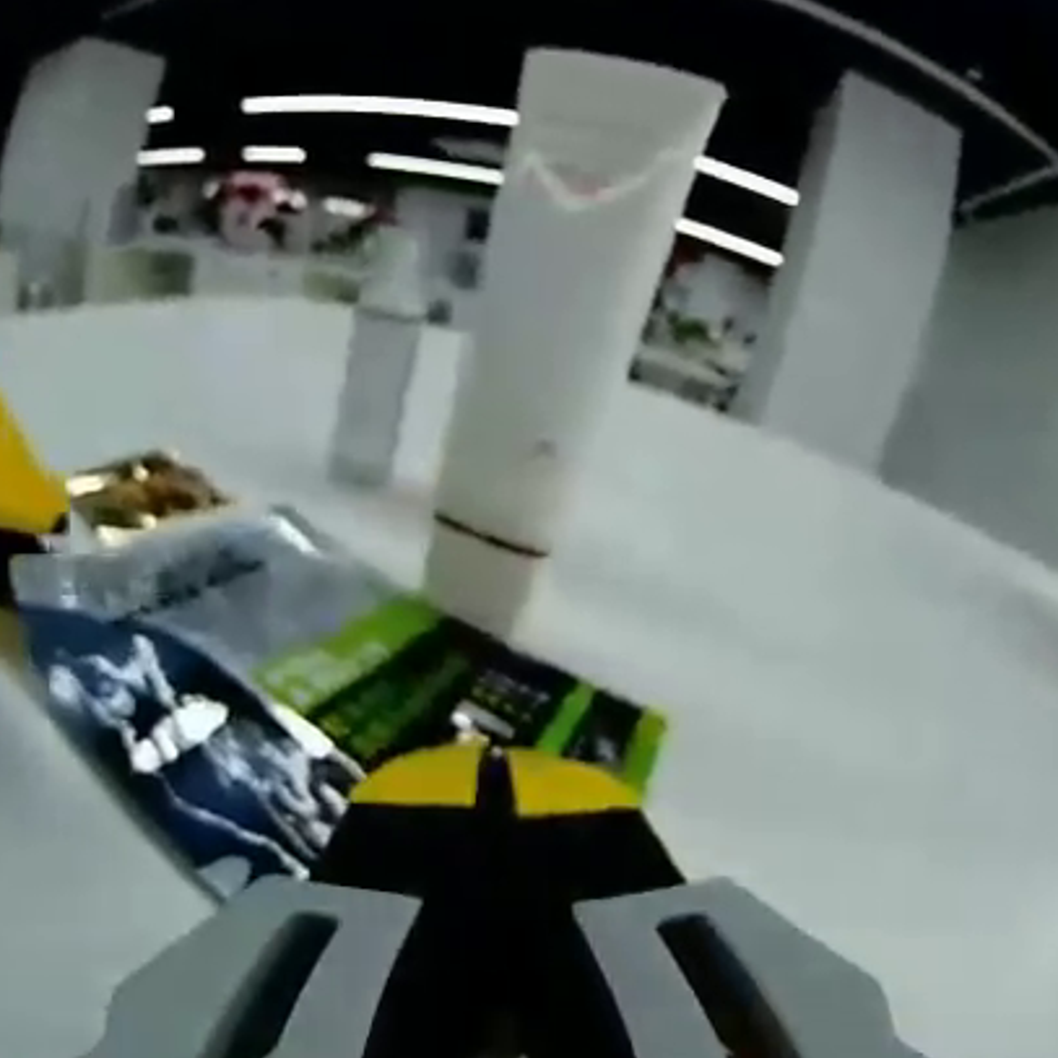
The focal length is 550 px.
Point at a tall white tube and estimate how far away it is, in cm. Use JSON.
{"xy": [614, 133], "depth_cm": 12.4}
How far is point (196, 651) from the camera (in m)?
0.14
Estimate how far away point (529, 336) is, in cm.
14.5
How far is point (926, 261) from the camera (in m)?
2.01
